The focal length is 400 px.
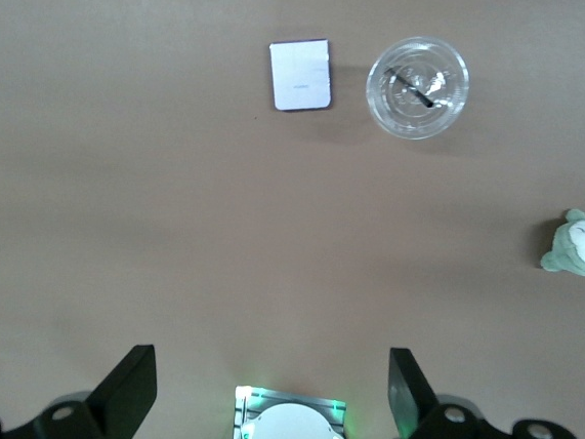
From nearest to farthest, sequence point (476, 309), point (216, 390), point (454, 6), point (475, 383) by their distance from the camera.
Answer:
point (454, 6) → point (476, 309) → point (475, 383) → point (216, 390)

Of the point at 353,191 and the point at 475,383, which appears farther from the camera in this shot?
the point at 475,383

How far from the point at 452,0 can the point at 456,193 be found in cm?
24.9

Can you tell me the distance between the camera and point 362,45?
20.02 inches

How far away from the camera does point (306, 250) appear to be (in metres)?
0.609

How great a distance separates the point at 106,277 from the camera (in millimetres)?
666

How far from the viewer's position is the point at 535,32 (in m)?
0.479

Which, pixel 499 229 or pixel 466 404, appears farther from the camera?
pixel 466 404

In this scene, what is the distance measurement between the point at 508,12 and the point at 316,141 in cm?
28.8

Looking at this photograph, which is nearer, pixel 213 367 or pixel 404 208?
pixel 404 208

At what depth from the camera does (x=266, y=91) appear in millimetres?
541

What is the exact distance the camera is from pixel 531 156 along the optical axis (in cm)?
52.7

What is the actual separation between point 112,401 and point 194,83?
0.501 m

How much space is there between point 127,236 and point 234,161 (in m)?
0.217

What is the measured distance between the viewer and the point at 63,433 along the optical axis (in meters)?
0.101

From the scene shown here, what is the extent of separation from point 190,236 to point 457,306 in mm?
430

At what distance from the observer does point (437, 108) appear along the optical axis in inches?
15.39

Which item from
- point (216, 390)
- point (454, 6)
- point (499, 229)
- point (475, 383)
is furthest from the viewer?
point (216, 390)

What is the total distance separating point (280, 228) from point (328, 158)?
0.128m

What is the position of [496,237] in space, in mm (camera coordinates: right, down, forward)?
(297, 26, 568)

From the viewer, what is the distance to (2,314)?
2.344 feet

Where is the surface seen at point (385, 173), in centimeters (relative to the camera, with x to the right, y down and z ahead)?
(13.2, -6.5, 55.8)

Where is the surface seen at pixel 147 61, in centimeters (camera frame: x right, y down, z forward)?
(-20.0, -21.8, 54.5)
